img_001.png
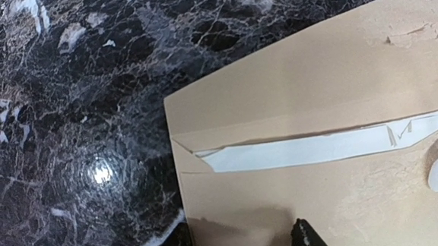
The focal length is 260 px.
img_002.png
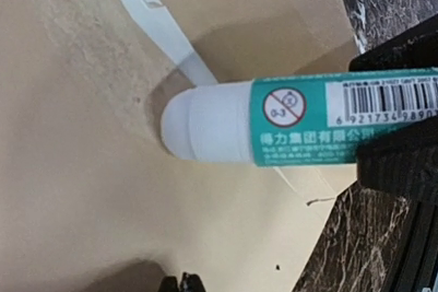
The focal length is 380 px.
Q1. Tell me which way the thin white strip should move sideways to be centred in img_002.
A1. right

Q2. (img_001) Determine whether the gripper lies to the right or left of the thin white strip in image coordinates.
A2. left

